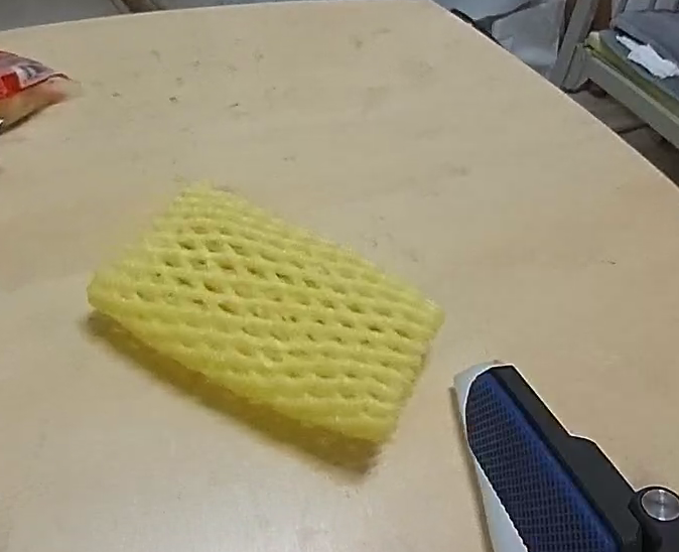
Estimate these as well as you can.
Input: Need to know how much deeper the spot at (155, 40) is than the spot at (57, 550). Measure in cm.
Output: 20.7 cm
Input: is the spot at (96, 387) closer than 30 cm to the camera
Output: yep
Input: Next, the distance between the spot at (155, 40) and the spot at (1, 209). Measure in cm.
Output: 17.7 cm
Input: Give the depth of the spot at (452, 527) relative to the camera. Measure in cm.
Output: 18.8 cm
Input: i need the depth for the spot at (2, 162)
Measure in cm.
Output: 25.1 cm
Input: How far is the spot at (1, 209) from where the picture was taken? Measure in cm.
Output: 23.1 cm
Input: What's the range from the camera to the spot at (518, 189)? Measure in cm.
Output: 33.0 cm
